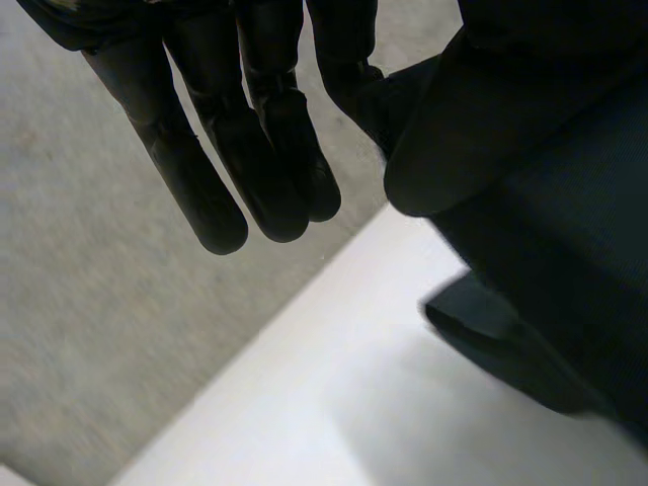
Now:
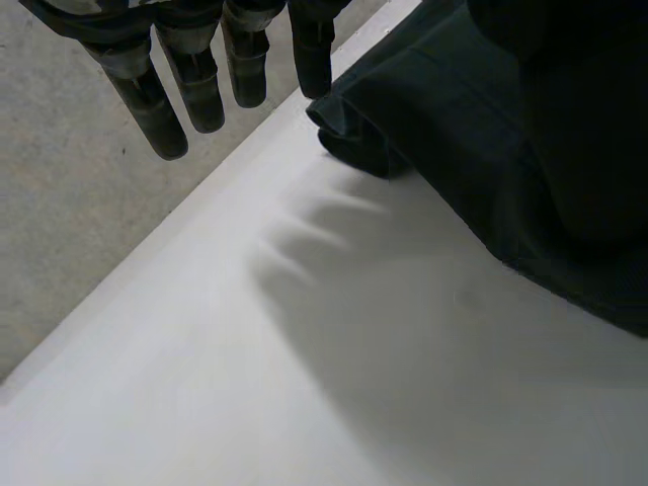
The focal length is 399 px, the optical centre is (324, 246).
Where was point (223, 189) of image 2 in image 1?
[309, 320]
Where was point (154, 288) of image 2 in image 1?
[249, 421]
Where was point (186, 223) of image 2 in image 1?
[275, 351]
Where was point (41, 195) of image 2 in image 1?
[148, 324]
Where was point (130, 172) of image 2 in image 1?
[224, 300]
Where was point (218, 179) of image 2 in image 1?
[302, 306]
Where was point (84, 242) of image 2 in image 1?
[180, 365]
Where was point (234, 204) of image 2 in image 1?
[323, 339]
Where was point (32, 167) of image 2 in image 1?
[145, 300]
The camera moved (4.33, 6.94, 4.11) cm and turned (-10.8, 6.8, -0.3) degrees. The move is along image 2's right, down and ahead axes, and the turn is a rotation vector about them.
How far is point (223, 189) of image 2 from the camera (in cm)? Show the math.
Same point in image 1: (309, 320)
Lens distortion: small
With the camera's turn undone = (309, 320) rotated by (10.8, -6.8, 0.3) degrees = (261, 244)
Disparity in y = 244 - 189 = 55 px
Pixels from centre = 244 - 246 = -2 px
Depth = (focal length · move down - pixels from centre · move ahead) / disparity = (399 · 6.94 - (-2) · 4.11) / 55 = (2769.06 - (-8.22)) / 55 = 2777.28 / 55 = 50.5 cm
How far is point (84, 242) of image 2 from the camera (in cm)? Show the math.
Same point in image 1: (180, 365)
Lens distortion: small
With the camera's turn undone = (180, 365) rotated by (10.8, -6.8, 0.3) degrees = (130, 290)
Disparity in y = 290 - 242 = 48 px
Pixels from centre = 290 - 246 = 44 px
Depth = (focal length · move down - pixels from centre · move ahead) / disparity = (399 · 6.94 - 44 · 4.11) / 48 = (2769.06 - 180.84) / 48 = 2588.22 / 48 = 53.9 cm
